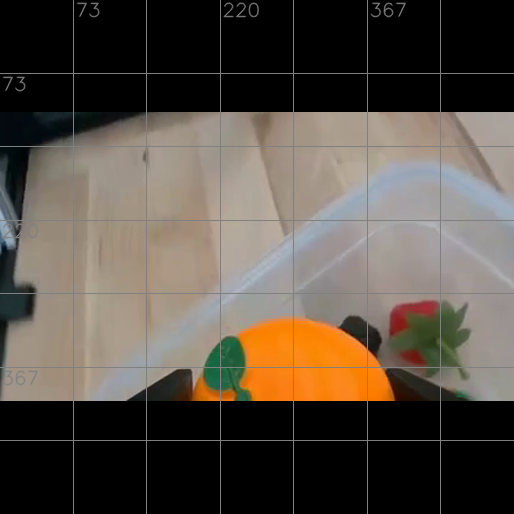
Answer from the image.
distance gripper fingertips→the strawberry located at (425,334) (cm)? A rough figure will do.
10 centimeters
